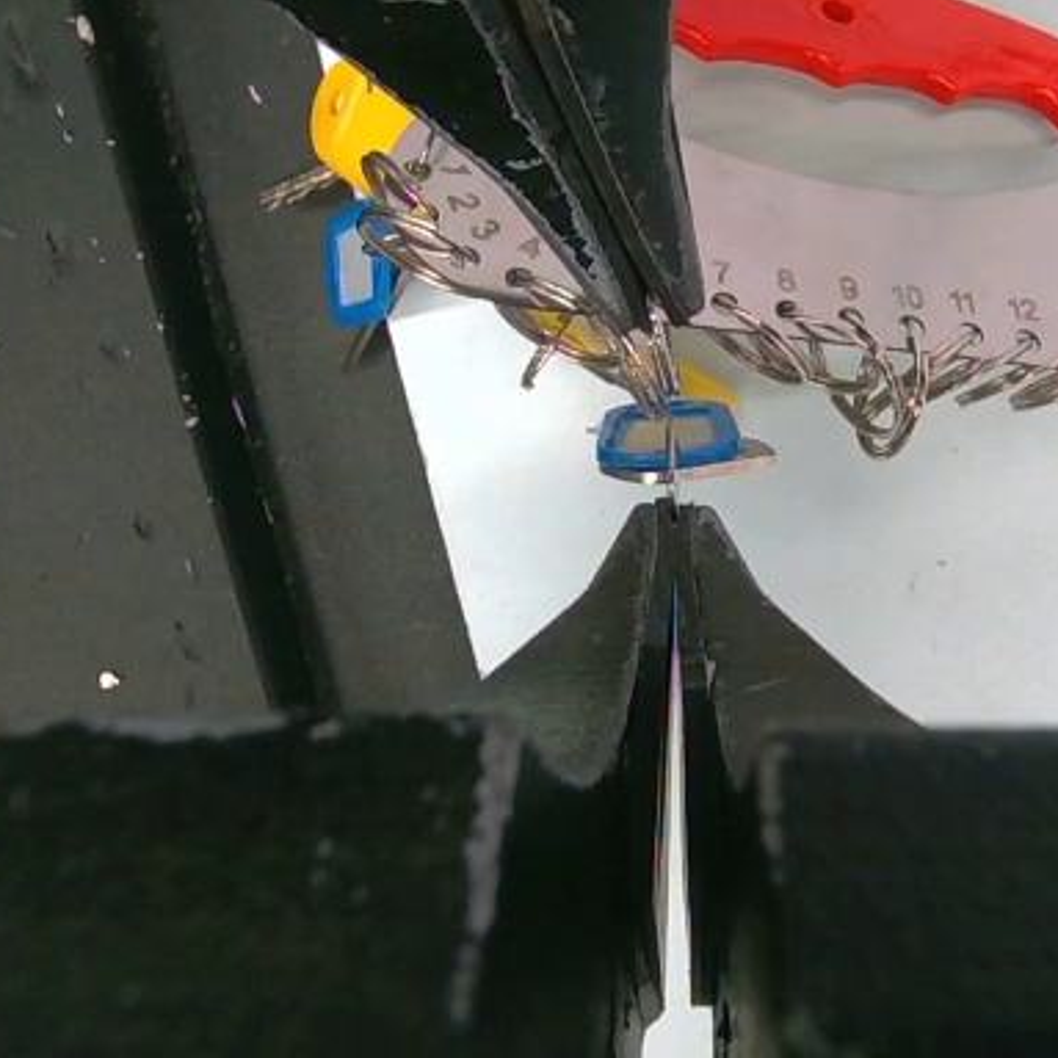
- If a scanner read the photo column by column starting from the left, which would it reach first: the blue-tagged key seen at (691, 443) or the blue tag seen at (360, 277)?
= the blue tag
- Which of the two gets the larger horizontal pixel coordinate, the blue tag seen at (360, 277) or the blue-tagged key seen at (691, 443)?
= the blue-tagged key
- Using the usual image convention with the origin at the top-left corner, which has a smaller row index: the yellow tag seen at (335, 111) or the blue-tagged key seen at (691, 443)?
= the yellow tag
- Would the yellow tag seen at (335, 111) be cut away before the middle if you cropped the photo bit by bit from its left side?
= yes
